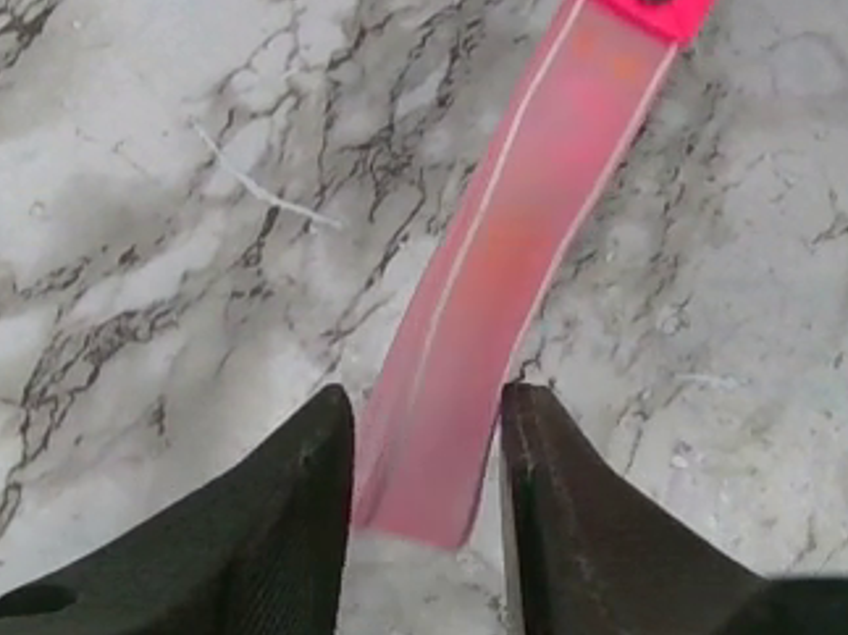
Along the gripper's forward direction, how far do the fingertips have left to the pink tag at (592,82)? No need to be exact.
approx. 3 cm
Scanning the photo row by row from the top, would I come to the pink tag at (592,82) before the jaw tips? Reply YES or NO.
YES
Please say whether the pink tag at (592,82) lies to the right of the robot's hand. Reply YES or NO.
YES
